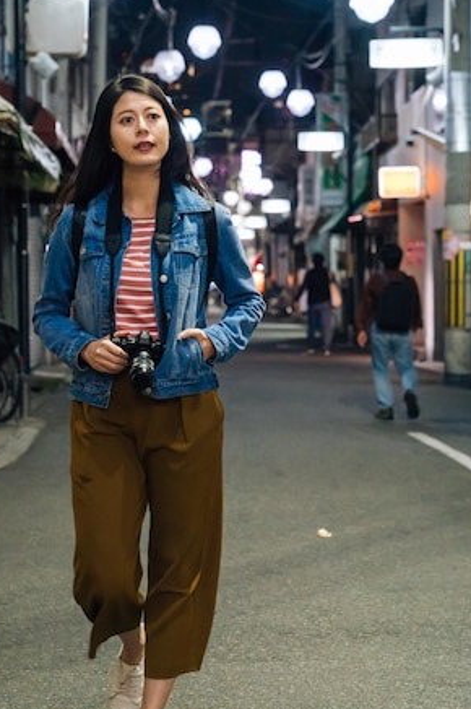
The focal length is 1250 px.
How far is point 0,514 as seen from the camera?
8.55m

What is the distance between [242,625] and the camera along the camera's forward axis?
561 centimetres

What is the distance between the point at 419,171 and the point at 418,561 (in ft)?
78.5

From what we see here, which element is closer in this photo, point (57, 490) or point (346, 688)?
point (346, 688)

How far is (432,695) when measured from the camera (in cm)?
459

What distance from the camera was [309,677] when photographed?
15.8ft

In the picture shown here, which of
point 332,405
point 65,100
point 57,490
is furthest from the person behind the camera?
point 65,100

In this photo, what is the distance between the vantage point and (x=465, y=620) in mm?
5682

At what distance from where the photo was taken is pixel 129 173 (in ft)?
12.8

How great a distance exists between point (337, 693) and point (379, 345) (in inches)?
394

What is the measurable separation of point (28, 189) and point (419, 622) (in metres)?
11.9

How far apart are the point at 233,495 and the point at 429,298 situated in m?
21.0

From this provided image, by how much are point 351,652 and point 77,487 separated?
1.86 m

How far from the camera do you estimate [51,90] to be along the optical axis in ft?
88.8

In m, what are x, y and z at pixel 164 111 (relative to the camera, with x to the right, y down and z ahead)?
(-0.22, -0.76, 3.90)

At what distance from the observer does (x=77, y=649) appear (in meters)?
5.24

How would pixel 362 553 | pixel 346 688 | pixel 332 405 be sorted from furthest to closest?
pixel 332 405 → pixel 362 553 → pixel 346 688

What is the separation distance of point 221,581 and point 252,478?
3541 millimetres

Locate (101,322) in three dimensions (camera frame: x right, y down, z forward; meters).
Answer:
(-0.40, -0.10, 3.78)

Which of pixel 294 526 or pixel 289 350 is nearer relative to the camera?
pixel 294 526

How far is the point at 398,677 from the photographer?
4824 millimetres

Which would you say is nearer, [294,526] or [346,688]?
[346,688]

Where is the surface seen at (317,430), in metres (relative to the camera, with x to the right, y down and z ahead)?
(0.88, 0.81, 13.42)
